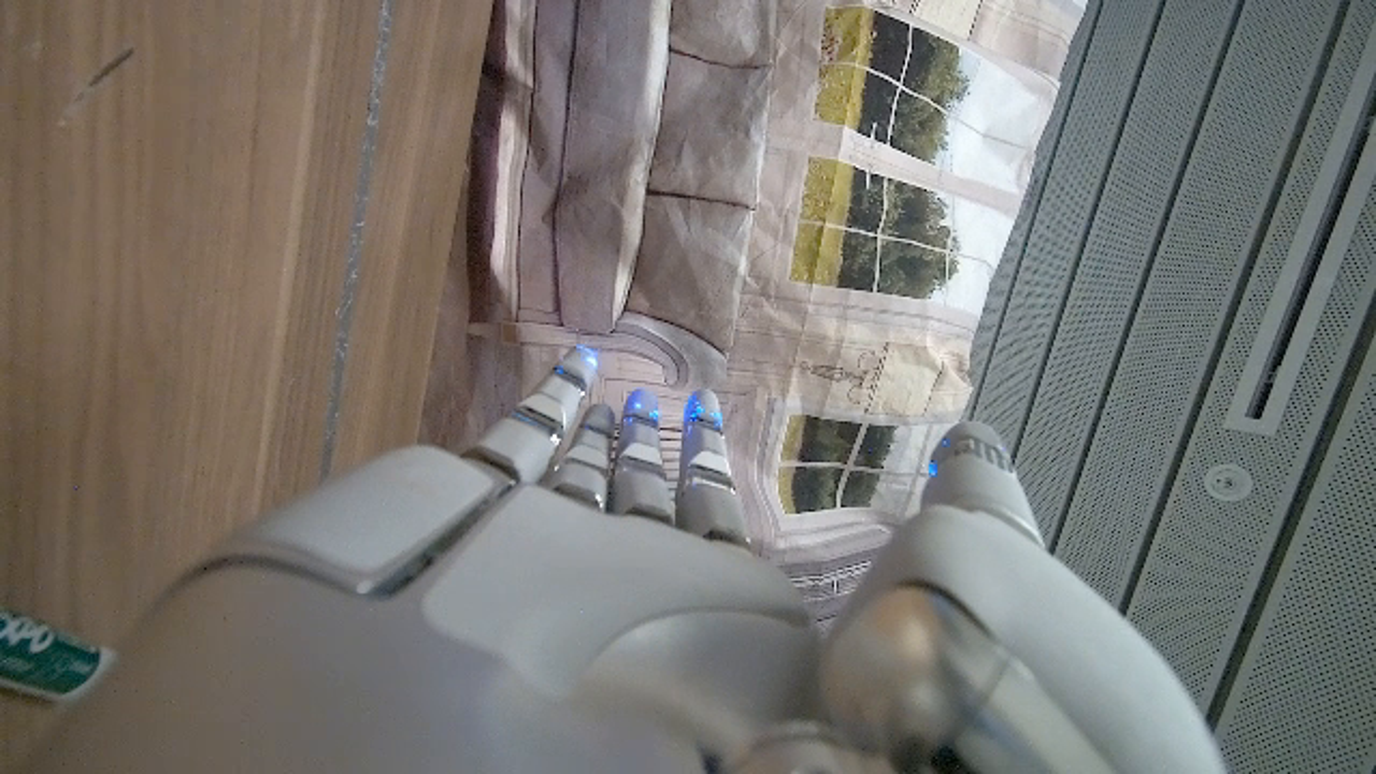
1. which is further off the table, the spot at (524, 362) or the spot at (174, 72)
spot at (524, 362)
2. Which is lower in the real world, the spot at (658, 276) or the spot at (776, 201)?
spot at (658, 276)
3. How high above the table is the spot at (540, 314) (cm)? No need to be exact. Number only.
12
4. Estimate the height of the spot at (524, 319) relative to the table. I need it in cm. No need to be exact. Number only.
10
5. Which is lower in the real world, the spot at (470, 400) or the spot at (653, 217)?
spot at (470, 400)
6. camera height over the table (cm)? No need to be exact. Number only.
17
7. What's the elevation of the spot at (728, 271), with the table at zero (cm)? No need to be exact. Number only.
35
